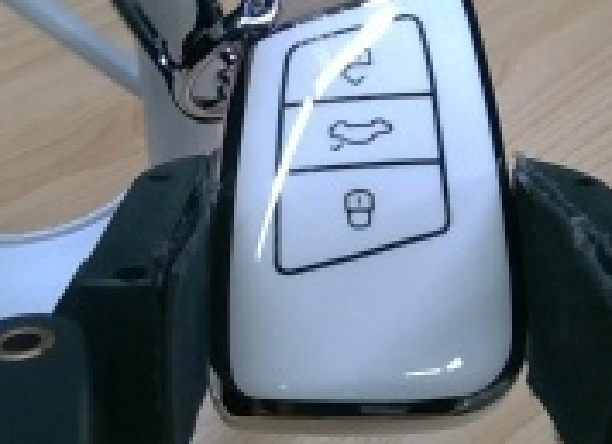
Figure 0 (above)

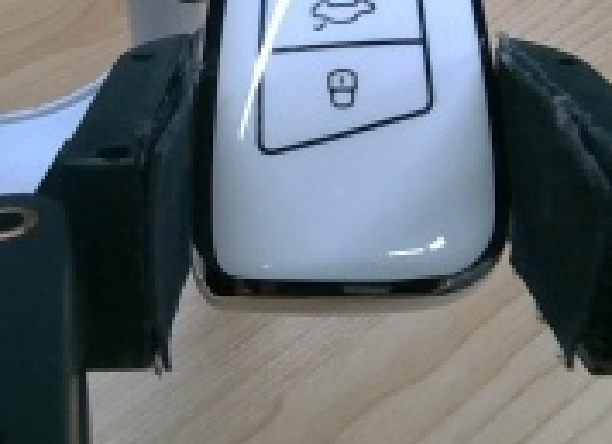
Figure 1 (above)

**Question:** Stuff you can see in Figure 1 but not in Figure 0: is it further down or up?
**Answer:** down

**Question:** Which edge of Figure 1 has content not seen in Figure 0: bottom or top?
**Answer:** bottom

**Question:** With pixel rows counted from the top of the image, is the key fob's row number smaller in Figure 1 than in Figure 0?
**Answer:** yes

